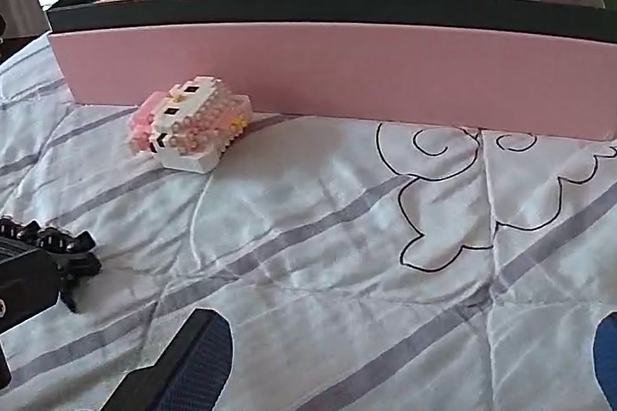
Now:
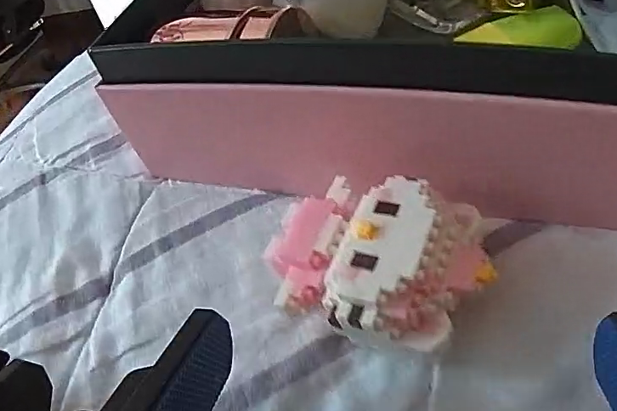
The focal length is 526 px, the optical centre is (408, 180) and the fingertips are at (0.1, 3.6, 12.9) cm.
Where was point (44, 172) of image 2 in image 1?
[5, 104]
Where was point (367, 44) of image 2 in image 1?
out of view
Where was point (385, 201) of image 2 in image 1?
[191, 86]
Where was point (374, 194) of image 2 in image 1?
[187, 84]
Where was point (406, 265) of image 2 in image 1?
[191, 111]
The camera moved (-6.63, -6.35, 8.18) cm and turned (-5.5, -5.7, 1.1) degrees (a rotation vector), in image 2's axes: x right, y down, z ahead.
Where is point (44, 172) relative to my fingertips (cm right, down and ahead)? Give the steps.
Match in image 1: (5, 104)
Lens distortion: too large to triangulate
Depth by eye ≈ 18.5 cm
Right of the camera ≈ -15.6 cm
Down from the camera ≈ -0.3 cm
Offset = (right, down, depth) − fingertips = (-15.6, -0.3, 18.5) − (0.1, 3.6, 12.9) = (-15.7, -3.9, 5.6) cm
If I closed now, would that point be between the fingertips? no
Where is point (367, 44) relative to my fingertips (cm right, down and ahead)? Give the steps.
Match in image 1: out of view, so can't triangulate
Depth by eye ≈ 11.7 cm
Right of the camera = (x − centre x) × depth / focal length = (367 − 408) × 11.7 / 526 = -0.9 cm
Down from the camera = (y − centre y) × depth / focal length = (44 − 180) × 11.7 / 526 = -3.0 cm
Offset = (right, down, depth) − fingertips = (-0.9, -3.0, 11.7) − (0.1, 3.6, 12.9) = (-1.0, -6.6, -1.2) cm
If I closed now, would that point be between the fingertips? no
